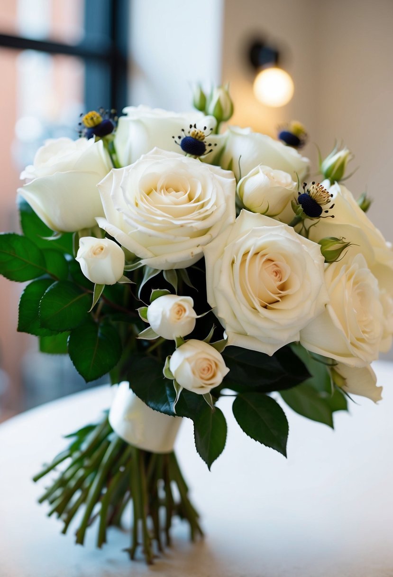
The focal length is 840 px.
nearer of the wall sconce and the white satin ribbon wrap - the white satin ribbon wrap
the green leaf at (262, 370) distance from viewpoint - 61.6 cm
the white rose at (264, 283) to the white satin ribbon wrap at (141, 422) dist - 19.0 cm
